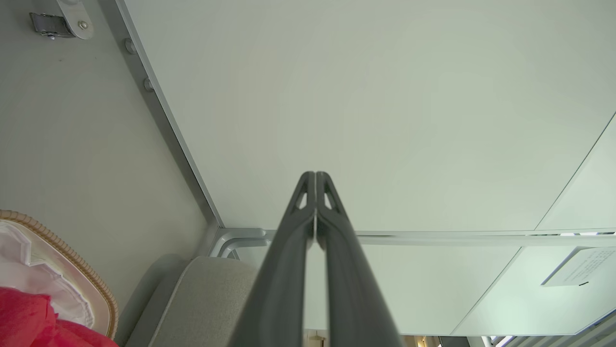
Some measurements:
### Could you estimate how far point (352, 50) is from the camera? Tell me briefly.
48.4 centimeters, roughly.

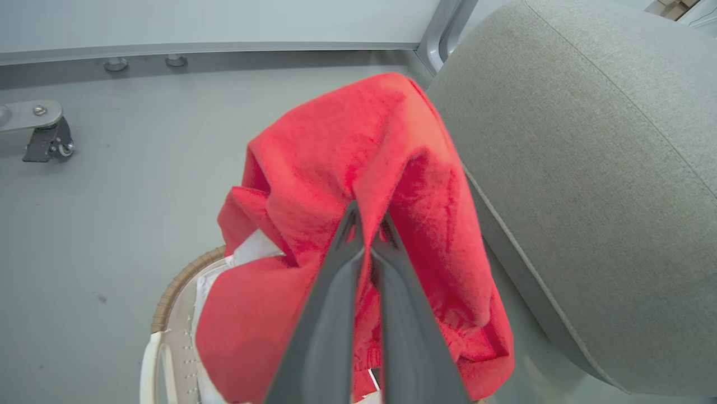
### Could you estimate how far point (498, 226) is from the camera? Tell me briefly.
42.4 centimeters, roughly.

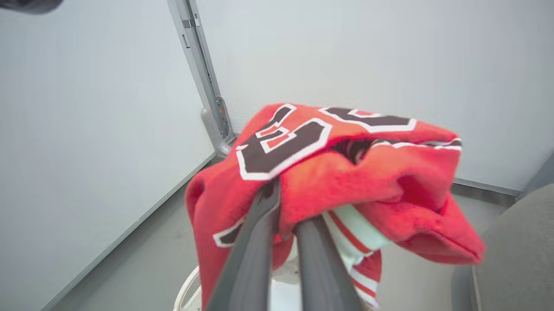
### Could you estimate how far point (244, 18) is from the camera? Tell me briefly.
57.3 centimeters, roughly.

